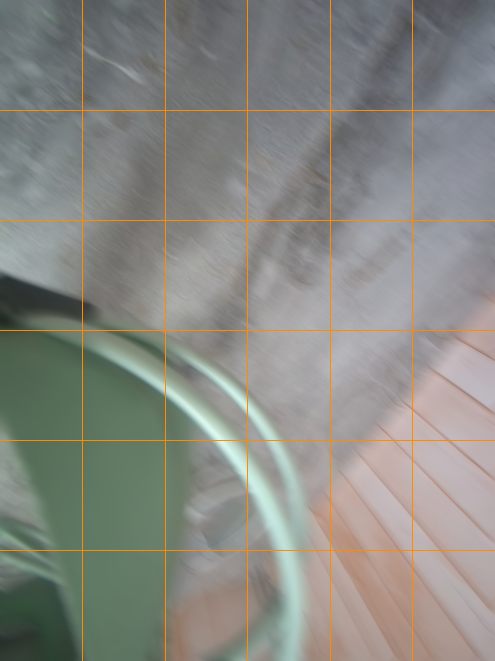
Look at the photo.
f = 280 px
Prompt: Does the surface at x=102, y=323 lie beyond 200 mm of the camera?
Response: no

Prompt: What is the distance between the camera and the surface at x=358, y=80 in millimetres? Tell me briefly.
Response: 197 mm, roughly.

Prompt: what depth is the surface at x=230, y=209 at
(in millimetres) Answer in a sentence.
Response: The camera is 216 mm from the surface at x=230, y=209.

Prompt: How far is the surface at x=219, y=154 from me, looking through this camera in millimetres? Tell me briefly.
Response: Estimated at 193 mm.

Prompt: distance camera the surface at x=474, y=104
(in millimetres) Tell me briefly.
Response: Roughly 236 mm.

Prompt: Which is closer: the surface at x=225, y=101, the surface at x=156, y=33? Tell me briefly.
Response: The surface at x=156, y=33, by the look of it.

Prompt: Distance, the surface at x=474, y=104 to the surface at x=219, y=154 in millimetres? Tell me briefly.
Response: About 215 mm.

